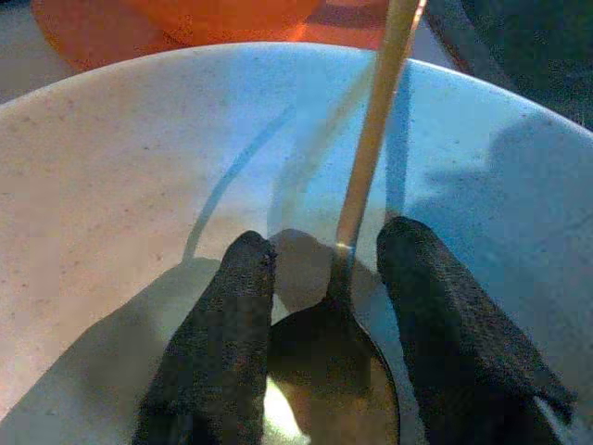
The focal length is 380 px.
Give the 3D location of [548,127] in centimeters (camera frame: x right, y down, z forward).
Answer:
(5.9, -2.3, 8.7)

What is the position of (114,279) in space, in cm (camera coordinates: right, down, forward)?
(-5.4, 1.6, 10.8)

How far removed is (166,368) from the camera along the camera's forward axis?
61mm

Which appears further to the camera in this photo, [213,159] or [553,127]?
[213,159]

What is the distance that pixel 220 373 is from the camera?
61mm

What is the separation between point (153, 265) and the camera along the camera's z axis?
0.376 ft

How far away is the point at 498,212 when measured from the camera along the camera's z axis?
10.1 cm

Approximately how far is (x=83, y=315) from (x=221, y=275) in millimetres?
50

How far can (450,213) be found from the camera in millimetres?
108

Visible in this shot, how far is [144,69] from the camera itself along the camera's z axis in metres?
0.088

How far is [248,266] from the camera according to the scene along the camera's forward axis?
3.29 inches

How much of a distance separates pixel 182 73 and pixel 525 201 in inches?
3.64

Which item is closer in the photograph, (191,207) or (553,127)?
(553,127)

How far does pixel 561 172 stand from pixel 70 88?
0.378 ft

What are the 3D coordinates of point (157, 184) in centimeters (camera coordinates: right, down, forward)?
(-4.0, -1.2, 10.5)

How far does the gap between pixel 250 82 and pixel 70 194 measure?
5.4 centimetres

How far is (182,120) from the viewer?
9.9 centimetres

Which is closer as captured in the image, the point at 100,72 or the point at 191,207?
the point at 100,72

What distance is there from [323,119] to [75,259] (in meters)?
0.077

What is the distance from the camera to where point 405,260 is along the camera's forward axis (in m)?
0.088
